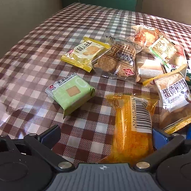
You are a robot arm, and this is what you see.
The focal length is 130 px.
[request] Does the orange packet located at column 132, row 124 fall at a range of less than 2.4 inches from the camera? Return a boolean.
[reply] false
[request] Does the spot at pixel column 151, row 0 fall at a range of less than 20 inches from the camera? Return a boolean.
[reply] false
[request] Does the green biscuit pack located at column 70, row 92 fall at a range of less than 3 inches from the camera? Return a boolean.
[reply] false
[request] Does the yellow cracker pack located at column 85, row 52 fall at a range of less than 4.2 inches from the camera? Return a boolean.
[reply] false
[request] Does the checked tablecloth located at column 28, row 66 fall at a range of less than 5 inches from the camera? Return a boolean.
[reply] false
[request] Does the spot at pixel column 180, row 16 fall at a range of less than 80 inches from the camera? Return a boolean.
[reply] true
